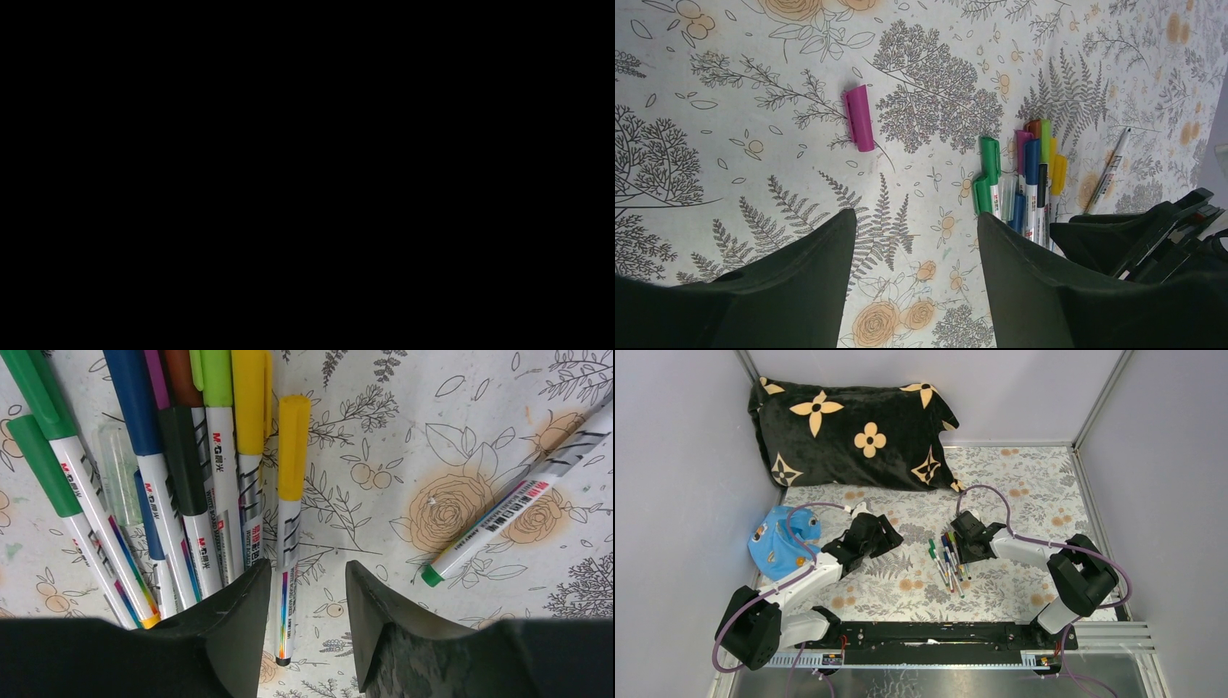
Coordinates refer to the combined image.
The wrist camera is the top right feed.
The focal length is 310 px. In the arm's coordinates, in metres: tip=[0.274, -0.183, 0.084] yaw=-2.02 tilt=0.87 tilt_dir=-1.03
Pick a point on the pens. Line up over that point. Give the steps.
Pens: pixel (1019, 181)
Going straight down, the gripper lands at: (857, 187)
Offset right in the image ≈ 0.161 m
Offset up in the image ≈ -0.012 m
Image right, in the arm's axes = (cos(yaw), sin(yaw)) = (cos(-2.02), sin(-2.02)) = (-0.434, -0.901)
Image up, in the arm's axes = (-sin(yaw), cos(yaw)) = (0.901, -0.434)
Move = offset right * image right + offset up * image up = 0.161 * (-0.434, -0.901) + (-0.012) * (0.901, -0.434) = (-0.081, -0.140) m
Goal = tip + move = (0.274, -0.183) + (-0.081, -0.140) = (0.193, -0.323) m
Length of the move = sqrt((-0.081)^2 + (-0.140)^2) = 0.162 m
Lined up before moving (within 0.02 m)? 0.162 >= 0.02, so no
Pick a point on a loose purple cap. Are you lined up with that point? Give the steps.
Loose purple cap: pixel (859, 118)
Going straight down, the gripper lands at: (857, 187)
Offset right in the image ≈ -0.002 m
Offset up in the image ≈ 0.047 m
Image right, in the arm's axes = (cos(yaw), sin(yaw)) = (cos(-2.02), sin(-2.02)) = (-0.434, -0.901)
Image up, in the arm's axes = (-sin(yaw), cos(yaw)) = (0.901, -0.434)
Move = offset right * image right + offset up * image up = -0.002 * (-0.434, -0.901) + 0.047 * (0.901, -0.434) = (0.043, -0.019) m
Goal = tip + move = (0.274, -0.183) + (0.043, -0.019) = (0.317, -0.202) m
Length of the move = sqrt(0.043^2 + (-0.019)^2) = 0.047 m
Lined up (within 0.02 m)? 0.047 >= 0.02, so no
